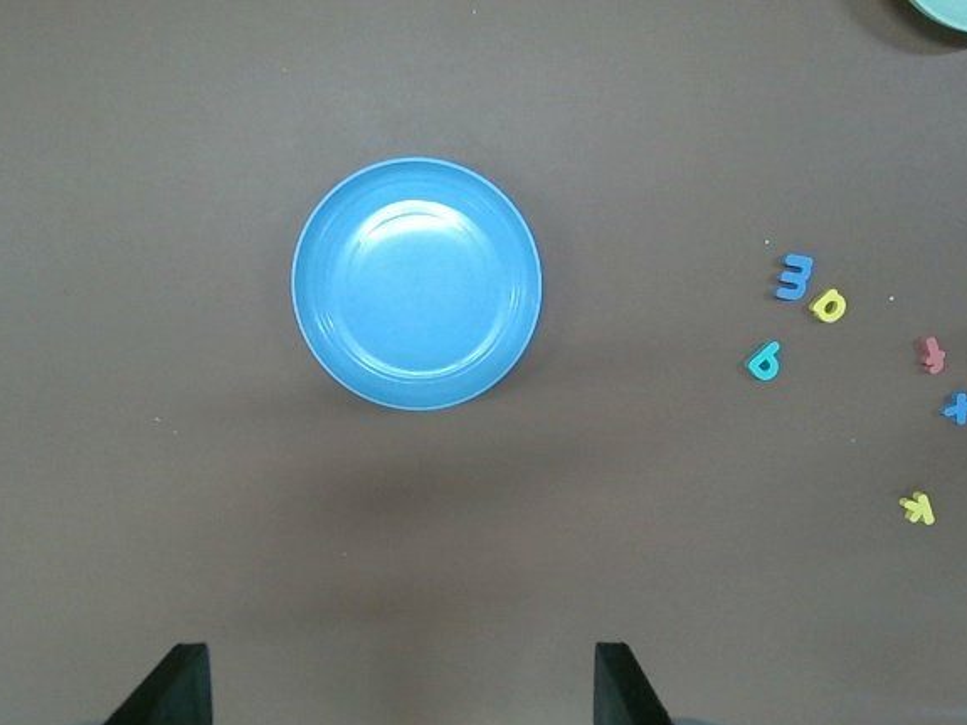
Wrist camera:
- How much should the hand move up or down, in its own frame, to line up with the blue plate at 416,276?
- The blue plate at 416,276 is 13.9 centimeters up.
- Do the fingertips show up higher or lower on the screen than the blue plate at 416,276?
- The fingertips are lower in the camera image.
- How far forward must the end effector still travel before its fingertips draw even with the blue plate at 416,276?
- 38.1 centimeters forward.
